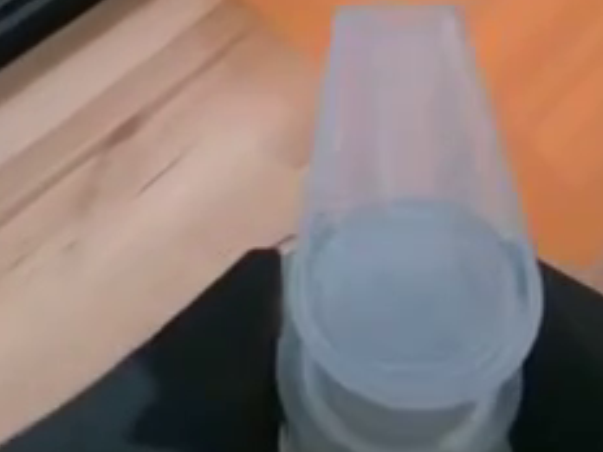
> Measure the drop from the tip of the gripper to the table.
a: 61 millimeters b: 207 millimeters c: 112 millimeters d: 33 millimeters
b: 207 millimeters
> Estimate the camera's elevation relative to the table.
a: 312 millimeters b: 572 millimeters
a: 312 millimeters
